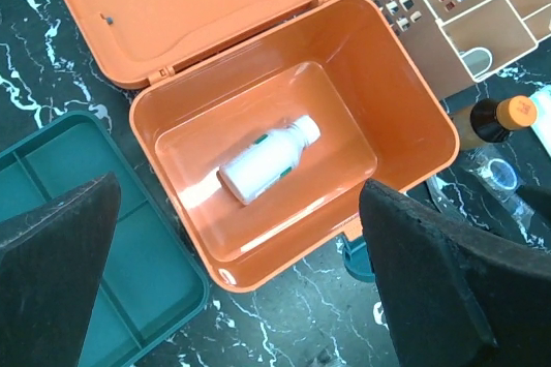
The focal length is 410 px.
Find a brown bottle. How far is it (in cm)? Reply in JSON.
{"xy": [489, 121], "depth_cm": 37.5}
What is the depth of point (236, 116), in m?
0.42
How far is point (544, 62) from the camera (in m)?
0.49
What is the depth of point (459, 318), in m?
0.08
